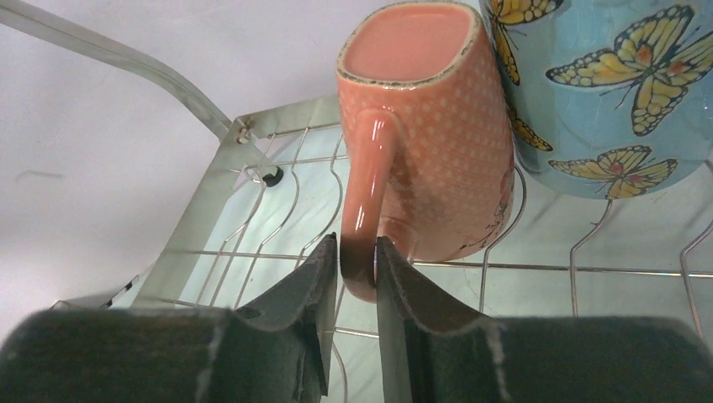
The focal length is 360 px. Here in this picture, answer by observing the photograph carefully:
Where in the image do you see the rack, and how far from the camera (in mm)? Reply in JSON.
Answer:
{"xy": [198, 222], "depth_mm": 283}

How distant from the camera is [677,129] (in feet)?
0.425

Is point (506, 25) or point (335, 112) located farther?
point (335, 112)

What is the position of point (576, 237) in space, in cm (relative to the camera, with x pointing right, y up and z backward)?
(12.6, -2.1, -21.0)

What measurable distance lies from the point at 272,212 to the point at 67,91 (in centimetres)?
22.7

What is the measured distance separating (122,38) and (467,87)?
357 mm

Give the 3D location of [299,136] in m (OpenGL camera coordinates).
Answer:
(-0.053, 0.058, -0.321)

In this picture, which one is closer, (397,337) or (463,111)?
(397,337)

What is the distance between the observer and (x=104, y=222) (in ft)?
1.341

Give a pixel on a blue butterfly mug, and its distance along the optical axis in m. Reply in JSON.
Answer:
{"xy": [605, 84], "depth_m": 0.117}

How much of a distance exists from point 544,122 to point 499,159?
22 millimetres

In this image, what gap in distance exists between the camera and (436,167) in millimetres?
137

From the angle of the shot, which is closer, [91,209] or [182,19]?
[182,19]

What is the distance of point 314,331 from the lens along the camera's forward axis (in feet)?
0.223

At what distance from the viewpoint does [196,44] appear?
0.373 meters

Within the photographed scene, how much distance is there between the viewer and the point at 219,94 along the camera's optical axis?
0.408 m

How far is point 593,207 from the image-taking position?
21.5 centimetres

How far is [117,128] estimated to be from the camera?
37.1 centimetres

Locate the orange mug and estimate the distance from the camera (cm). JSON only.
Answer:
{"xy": [429, 126], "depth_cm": 12.5}

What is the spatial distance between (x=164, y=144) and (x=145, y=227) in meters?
0.108
